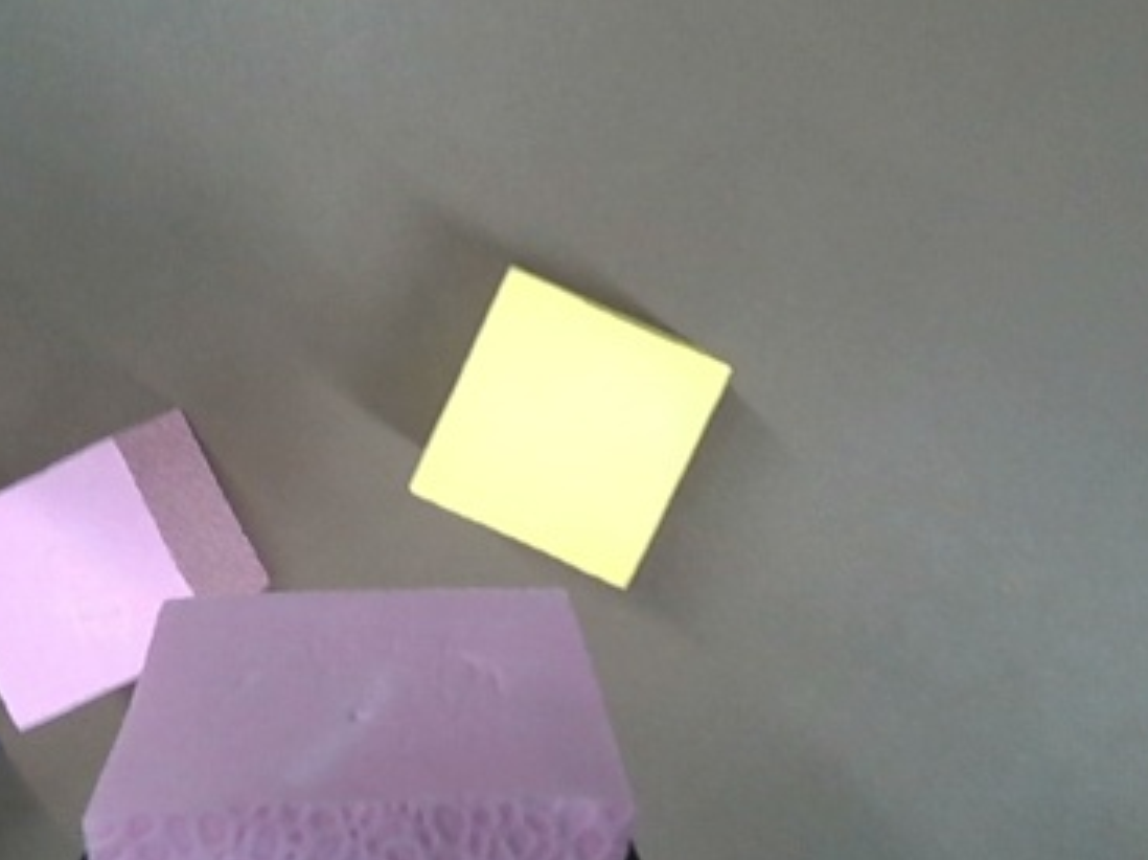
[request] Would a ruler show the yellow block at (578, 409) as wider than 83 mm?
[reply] Nope
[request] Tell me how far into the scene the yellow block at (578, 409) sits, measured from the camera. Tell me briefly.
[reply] About 303 mm from the camera.
